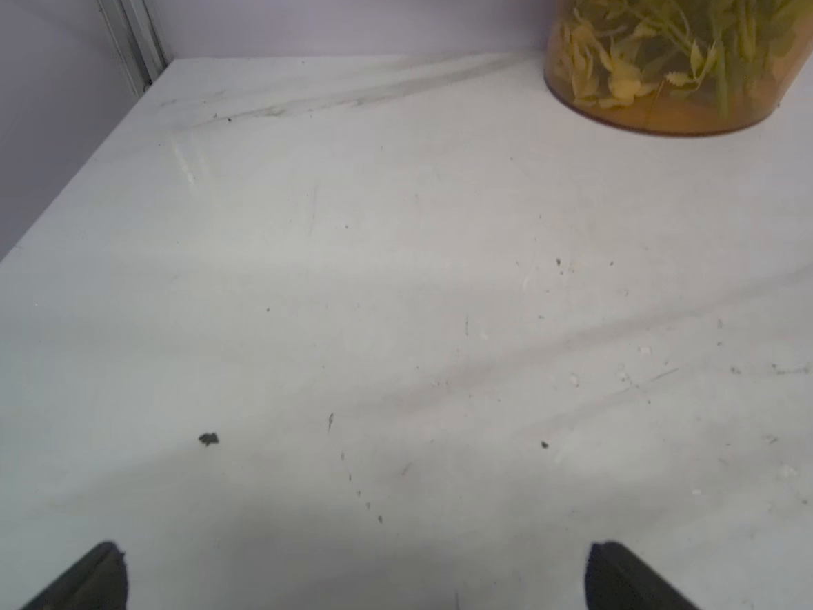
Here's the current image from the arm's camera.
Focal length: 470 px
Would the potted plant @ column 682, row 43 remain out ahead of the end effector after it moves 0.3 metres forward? no
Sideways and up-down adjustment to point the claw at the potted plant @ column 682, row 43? 0.169 metres right; 0.093 metres up
